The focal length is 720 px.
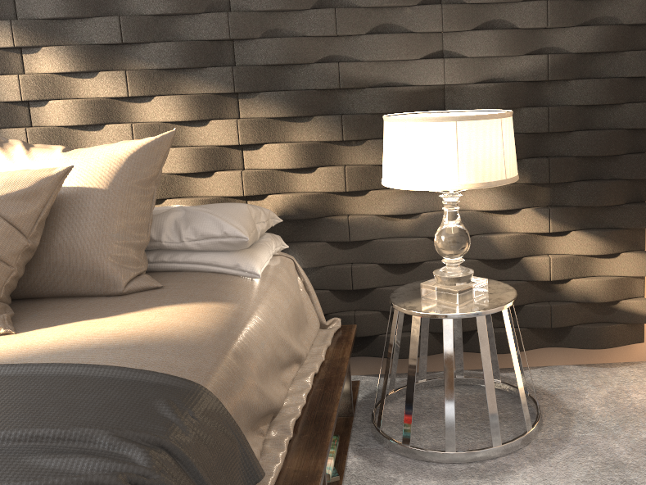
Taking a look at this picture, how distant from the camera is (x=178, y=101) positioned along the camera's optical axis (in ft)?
9.29

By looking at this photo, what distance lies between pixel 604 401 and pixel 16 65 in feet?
8.41

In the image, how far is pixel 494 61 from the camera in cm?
269

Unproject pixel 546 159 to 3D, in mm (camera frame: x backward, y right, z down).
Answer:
(-2709, 867, -323)

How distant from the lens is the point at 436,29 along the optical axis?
8.72 ft

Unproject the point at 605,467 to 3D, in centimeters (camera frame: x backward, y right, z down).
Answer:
(-218, 88, 71)

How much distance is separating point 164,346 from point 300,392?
560 mm

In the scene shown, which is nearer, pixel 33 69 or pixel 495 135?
pixel 495 135

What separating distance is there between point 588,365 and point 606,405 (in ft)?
1.24

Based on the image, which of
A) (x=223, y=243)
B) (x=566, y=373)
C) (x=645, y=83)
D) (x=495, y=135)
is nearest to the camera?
(x=495, y=135)

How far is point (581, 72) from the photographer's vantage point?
2647 mm

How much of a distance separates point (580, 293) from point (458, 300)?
75 cm

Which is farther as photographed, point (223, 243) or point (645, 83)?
point (645, 83)

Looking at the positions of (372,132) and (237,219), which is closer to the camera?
(237,219)

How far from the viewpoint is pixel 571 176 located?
8.94 feet

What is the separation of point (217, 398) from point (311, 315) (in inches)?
45.5

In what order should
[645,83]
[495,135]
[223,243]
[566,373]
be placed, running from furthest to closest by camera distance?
1. [566,373]
2. [645,83]
3. [223,243]
4. [495,135]

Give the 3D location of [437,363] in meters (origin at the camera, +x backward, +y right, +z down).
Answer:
(-3.04, 0.48, 0.51)

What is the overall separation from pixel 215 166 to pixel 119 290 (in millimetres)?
806

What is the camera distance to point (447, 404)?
91.0 inches

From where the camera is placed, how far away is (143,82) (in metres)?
2.84

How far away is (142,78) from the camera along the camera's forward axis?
284cm

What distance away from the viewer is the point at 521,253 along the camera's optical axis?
282 centimetres
